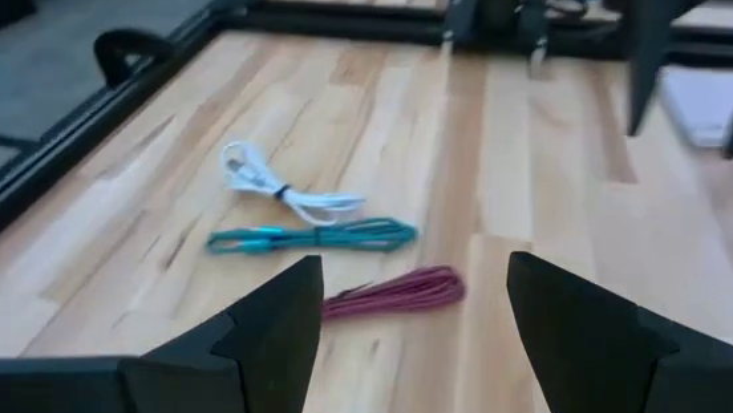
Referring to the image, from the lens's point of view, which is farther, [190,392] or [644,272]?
[644,272]

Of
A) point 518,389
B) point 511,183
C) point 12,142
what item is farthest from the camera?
point 12,142

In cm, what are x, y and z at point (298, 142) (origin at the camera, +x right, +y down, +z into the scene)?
(-6.5, -6.1, 41.0)

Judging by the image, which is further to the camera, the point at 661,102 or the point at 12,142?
the point at 12,142

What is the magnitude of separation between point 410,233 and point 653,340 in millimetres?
256

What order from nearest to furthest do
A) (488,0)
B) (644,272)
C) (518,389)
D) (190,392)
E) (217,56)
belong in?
(190,392) → (518,389) → (644,272) → (488,0) → (217,56)

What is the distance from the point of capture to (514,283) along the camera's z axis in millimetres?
102

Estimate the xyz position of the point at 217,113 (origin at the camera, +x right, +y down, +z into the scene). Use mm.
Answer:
(-156, -97, 449)

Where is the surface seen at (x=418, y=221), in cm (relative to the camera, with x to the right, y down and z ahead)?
(4.1, 1.1, 33.6)

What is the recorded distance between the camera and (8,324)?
28.5 cm

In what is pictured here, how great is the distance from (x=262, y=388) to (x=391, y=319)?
0.719 feet

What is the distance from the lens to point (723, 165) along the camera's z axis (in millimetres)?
366

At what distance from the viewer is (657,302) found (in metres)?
0.28

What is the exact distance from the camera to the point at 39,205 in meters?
0.36

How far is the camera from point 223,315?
73mm

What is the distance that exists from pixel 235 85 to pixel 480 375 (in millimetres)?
397

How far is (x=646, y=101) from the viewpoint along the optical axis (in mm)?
170

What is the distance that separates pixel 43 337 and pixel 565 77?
1.733 ft

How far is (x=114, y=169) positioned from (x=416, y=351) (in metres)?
0.31

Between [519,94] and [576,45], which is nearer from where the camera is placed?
[519,94]

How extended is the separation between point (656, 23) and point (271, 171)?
0.30 m

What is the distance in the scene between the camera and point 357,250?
31.8 cm

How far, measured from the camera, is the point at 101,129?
0.42 metres
